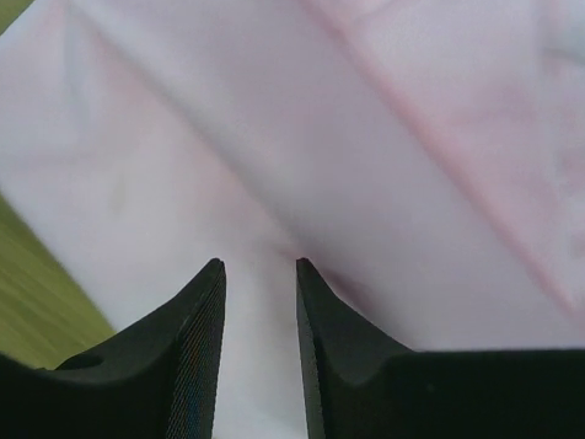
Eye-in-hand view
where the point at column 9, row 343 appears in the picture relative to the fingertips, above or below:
Below
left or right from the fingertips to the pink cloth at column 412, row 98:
Right
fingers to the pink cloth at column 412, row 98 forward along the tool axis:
2.0 inches
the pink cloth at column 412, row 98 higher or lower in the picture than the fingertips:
Higher
